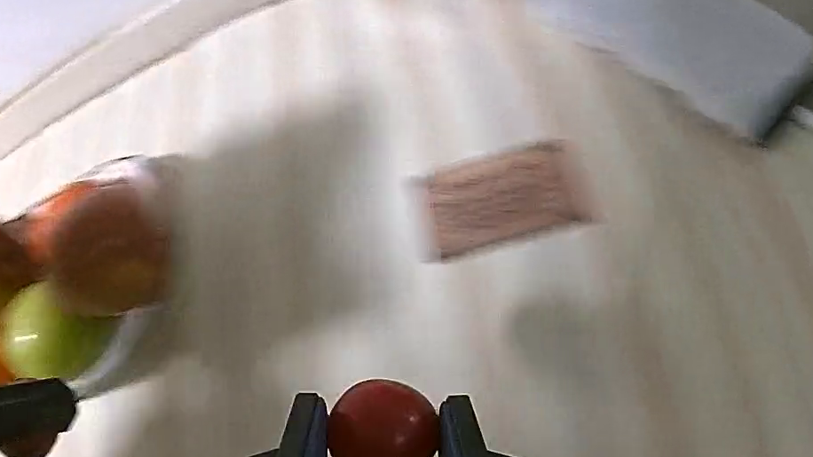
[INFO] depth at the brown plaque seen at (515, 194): 24.2 cm.
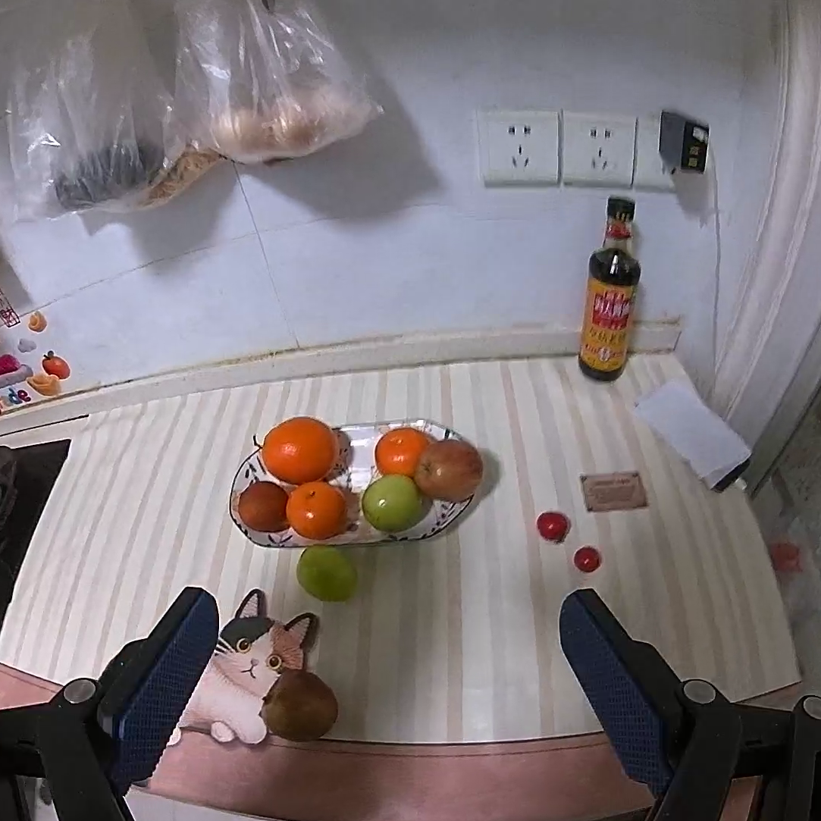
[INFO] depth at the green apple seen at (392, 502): 44.1 cm.
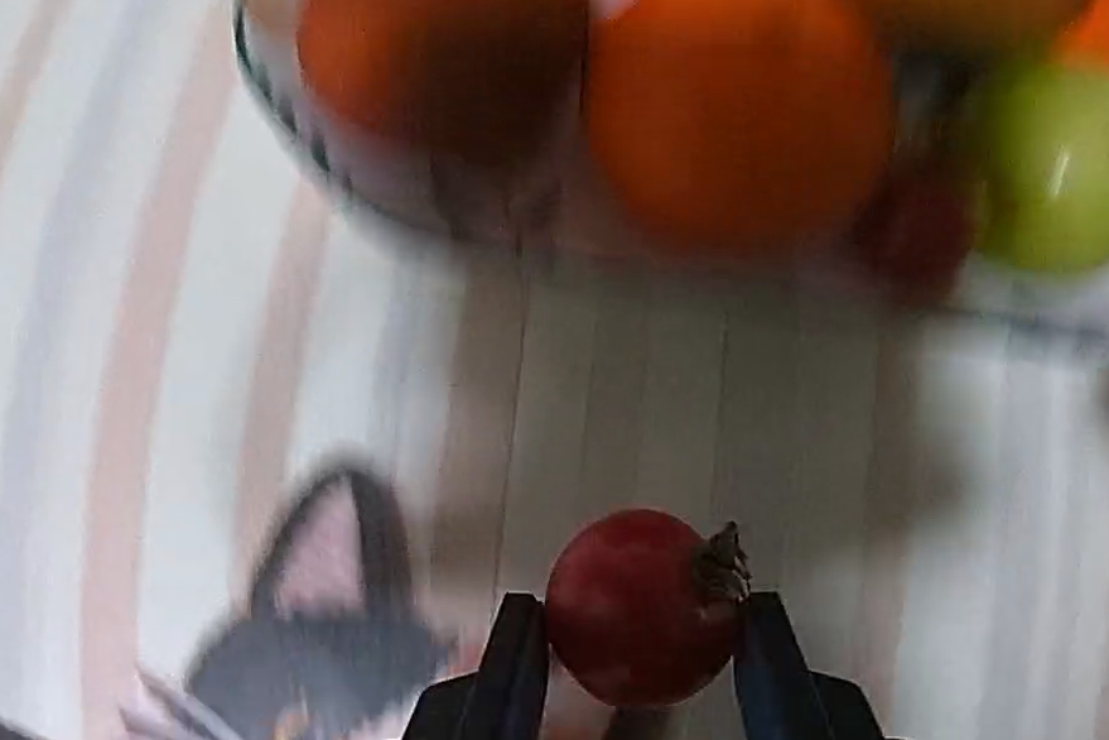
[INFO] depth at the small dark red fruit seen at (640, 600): 11.8 cm.
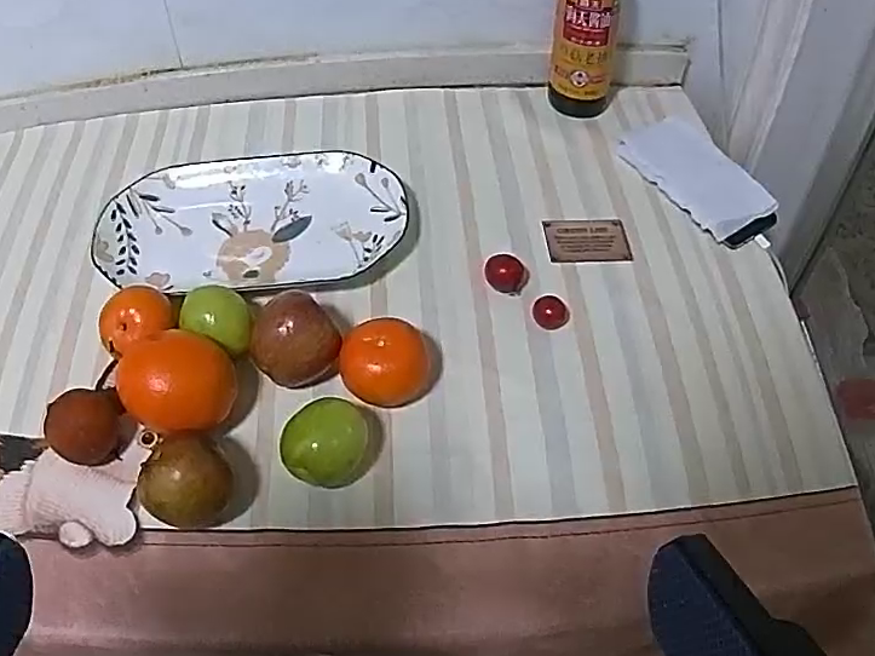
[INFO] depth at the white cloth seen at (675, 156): 64.8 cm.
